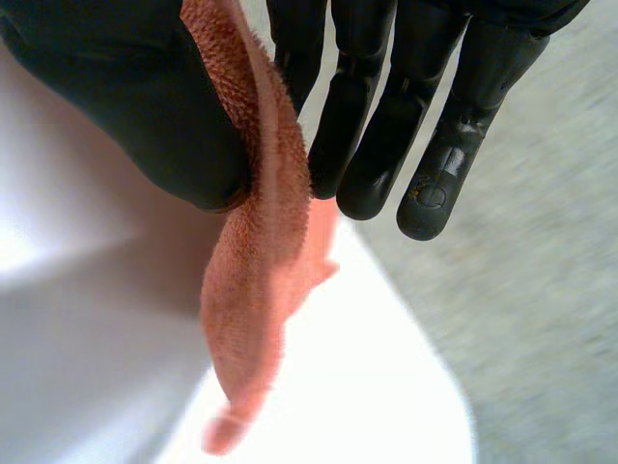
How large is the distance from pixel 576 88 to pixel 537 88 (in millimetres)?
45

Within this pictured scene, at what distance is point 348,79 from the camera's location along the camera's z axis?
13.5cm

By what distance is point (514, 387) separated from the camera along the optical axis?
583 millimetres

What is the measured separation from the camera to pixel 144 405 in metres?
0.19

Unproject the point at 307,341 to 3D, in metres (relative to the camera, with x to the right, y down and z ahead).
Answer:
(0.002, 0.100, 0.336)

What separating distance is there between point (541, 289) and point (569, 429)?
220 mm

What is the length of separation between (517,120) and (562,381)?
387mm

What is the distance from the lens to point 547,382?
0.56 metres

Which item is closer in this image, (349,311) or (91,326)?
(91,326)

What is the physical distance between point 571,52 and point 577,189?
0.18 meters

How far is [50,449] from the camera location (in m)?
0.15

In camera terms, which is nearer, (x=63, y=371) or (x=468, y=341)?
(x=63, y=371)

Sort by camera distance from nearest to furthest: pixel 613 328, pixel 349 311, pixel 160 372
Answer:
pixel 160 372, pixel 349 311, pixel 613 328

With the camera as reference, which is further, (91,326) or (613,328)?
(613,328)

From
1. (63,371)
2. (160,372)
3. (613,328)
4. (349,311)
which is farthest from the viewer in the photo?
(613,328)

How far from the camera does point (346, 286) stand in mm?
475

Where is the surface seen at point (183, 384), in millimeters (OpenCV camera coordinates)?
(-70, 89, 217)

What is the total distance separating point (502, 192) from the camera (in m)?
0.54

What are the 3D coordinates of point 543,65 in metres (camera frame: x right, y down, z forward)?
(0.315, -0.217, 0.500)

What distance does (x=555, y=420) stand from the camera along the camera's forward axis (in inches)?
22.41

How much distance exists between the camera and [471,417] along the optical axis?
2.011ft

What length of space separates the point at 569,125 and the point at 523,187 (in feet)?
0.31
